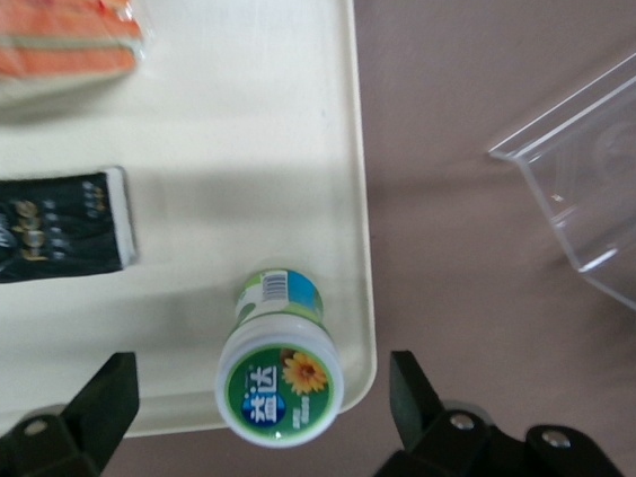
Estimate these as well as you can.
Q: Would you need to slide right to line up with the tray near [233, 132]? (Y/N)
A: N
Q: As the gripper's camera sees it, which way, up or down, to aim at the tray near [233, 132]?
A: up
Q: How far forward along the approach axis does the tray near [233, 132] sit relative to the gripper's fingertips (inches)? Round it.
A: roughly 4 inches
